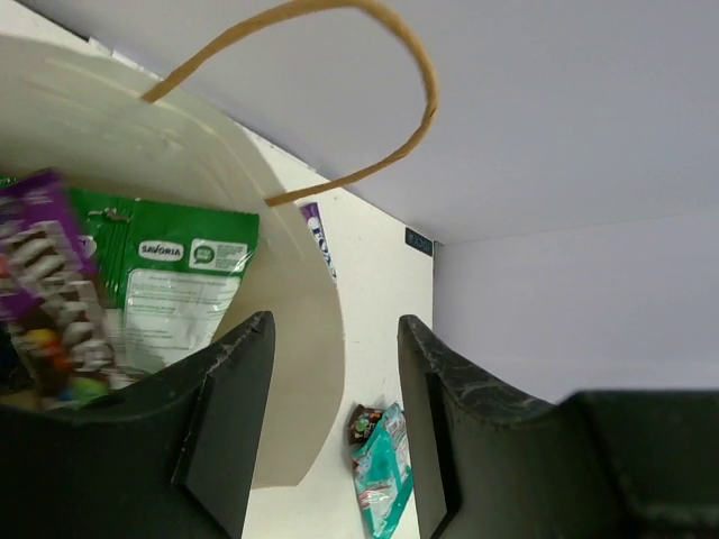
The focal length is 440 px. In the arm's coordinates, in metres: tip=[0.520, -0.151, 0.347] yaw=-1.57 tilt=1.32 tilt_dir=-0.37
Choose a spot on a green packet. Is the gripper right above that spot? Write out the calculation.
Green packet: at (173, 261)
Where the gripper would land: (150, 339)
Gap right in the picture ~ 0.002 m
Gap up in the picture ~ 0.039 m
Picture right, in the arm's axes = (cos(yaw), sin(yaw)) = (cos(-1.57), sin(-1.57)) = (0.001, -1.000)
Picture up, in the arm's axes = (-sin(yaw), cos(yaw)) = (1.000, 0.001)
Move = gap right * picture right + gap up * picture up = 0.002 * (0.001, -1.000) + 0.039 * (1.000, 0.001) = (0.039, -0.002) m
New position = tip + move = (0.520, -0.151) + (0.039, -0.002) = (0.559, -0.153) m
Distance to move = sqrt(0.039**2 + (-0.002)**2) = 0.039 m
Lined up (within 0.02 m)? 0.039 >= 0.02, so no
